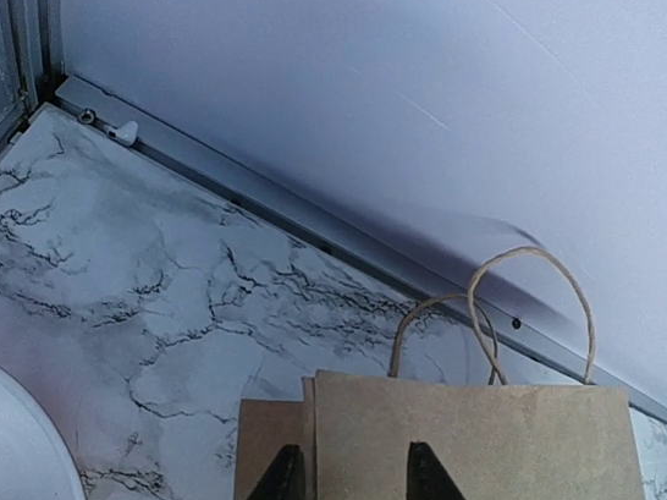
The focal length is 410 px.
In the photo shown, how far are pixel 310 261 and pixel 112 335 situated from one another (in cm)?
12.5

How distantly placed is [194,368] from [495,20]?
0.710 ft

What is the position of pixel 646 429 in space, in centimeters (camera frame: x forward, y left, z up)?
(36.5, -37.5, -22.0)

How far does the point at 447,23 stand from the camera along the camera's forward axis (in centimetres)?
15.3

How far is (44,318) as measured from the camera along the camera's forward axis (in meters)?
0.172

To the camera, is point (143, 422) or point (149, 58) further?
point (149, 58)

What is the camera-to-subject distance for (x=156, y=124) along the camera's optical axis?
0.251 m

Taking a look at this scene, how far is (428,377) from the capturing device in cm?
26.0

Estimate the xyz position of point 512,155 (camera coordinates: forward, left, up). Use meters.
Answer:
(0.199, -0.094, 0.050)

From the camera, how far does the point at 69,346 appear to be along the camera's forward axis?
0.571 feet

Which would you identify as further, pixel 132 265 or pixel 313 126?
pixel 313 126

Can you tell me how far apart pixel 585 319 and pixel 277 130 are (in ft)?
0.957

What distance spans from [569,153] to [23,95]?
34.9 cm

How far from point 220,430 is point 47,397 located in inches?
3.56

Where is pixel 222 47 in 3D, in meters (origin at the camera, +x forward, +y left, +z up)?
(0.195, 0.059, 0.107)

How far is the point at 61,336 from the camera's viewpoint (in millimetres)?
173

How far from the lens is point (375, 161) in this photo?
0.235 m

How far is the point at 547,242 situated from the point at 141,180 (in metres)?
0.256

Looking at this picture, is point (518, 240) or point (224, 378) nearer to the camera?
point (224, 378)

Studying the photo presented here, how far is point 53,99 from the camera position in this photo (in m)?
0.231

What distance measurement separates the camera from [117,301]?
194 mm
